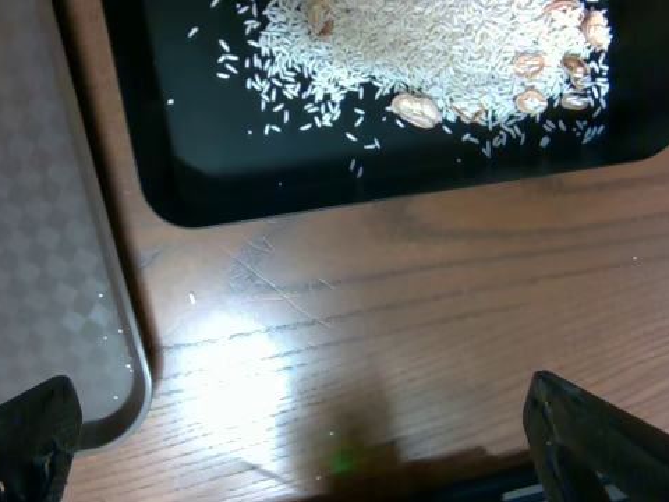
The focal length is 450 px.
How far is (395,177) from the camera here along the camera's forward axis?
0.266m

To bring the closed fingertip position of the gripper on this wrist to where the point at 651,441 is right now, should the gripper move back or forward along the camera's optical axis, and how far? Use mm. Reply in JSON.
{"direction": "back", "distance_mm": 25}

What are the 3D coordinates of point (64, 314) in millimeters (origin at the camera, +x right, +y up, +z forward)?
(-164, -39, 261)

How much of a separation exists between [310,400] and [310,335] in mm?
45

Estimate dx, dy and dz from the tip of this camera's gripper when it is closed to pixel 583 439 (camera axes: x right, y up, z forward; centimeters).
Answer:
(5.1, 0.2, -1.3)

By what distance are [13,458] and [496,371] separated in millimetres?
285

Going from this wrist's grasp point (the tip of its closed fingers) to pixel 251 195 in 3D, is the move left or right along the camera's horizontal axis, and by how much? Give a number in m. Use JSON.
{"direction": "left", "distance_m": 0.039}

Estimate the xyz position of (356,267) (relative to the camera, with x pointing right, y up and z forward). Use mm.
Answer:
(12, -10, 278)

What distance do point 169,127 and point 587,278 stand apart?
10.60 inches

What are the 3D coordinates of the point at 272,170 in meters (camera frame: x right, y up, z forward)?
(-0.036, 0.046, 0.258)

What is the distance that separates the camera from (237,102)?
24.7 centimetres

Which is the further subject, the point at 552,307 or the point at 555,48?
the point at 552,307

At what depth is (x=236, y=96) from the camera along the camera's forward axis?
247mm

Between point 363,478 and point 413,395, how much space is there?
0.069 metres

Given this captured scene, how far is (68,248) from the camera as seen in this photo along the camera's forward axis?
0.253 meters

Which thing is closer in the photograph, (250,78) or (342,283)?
(250,78)

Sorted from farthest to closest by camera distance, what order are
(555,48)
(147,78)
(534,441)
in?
1. (555,48)
2. (147,78)
3. (534,441)

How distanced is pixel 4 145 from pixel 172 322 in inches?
5.47

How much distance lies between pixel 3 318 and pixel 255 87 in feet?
0.676

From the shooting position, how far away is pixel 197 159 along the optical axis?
251mm

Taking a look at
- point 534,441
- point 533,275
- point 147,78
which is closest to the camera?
point 534,441

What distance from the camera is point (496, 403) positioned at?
1.012 feet

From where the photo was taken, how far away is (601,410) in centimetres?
7.9

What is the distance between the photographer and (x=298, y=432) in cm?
29.6

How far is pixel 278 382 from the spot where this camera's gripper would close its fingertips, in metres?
0.201

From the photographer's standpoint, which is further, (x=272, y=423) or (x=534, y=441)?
(x=272, y=423)

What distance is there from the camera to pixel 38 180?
0.798 feet
